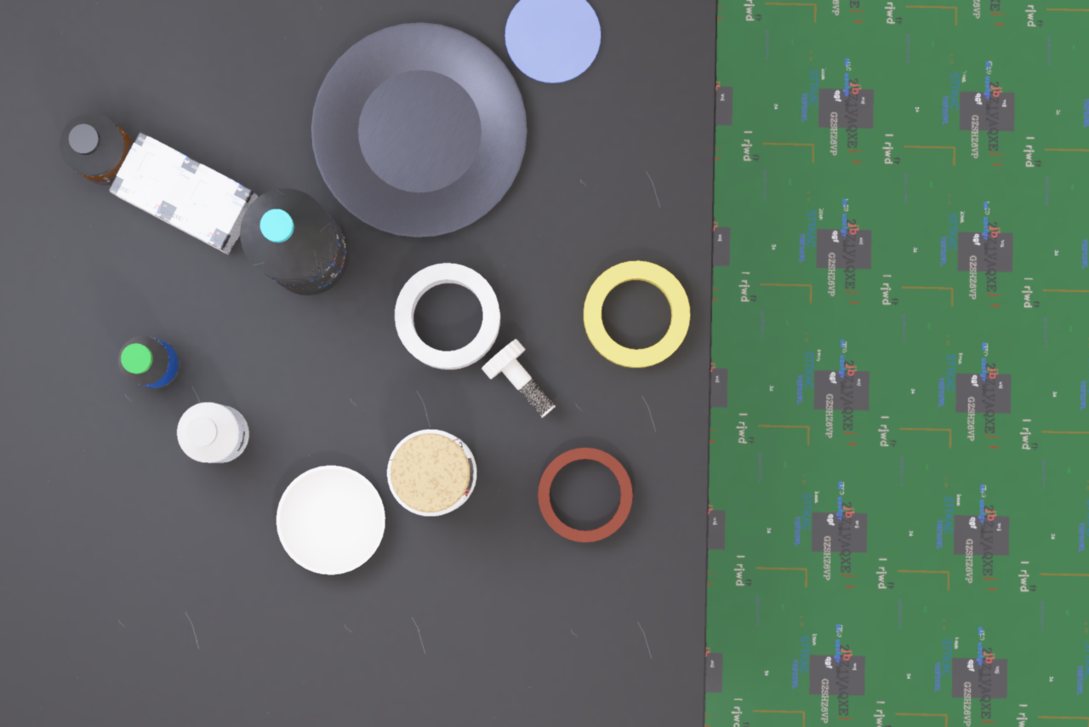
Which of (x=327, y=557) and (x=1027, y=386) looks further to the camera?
(x=1027, y=386)

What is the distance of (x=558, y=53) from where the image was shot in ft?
8.65

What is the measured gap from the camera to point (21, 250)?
263.0cm

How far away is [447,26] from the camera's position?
2624 mm

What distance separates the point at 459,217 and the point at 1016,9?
1295 mm

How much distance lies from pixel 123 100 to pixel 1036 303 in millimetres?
1504

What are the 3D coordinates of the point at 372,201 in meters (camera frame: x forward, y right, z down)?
(2.620, -0.183, -0.173)

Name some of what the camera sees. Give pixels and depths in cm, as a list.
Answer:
- bottle [149, 362]: 249.1 cm

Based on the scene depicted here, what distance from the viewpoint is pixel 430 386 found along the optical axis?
2.62m

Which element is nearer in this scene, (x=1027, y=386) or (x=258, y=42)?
(x=258, y=42)

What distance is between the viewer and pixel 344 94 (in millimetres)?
2626

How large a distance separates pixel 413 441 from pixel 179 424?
0.794 ft

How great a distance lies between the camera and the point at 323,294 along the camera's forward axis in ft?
8.62

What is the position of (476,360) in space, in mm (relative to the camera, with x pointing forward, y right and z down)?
(2614, -72, -3)

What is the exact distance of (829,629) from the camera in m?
3.55

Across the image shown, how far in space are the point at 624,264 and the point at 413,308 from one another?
0.23 m

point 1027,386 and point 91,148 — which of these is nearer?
point 91,148

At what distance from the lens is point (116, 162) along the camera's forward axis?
2548mm
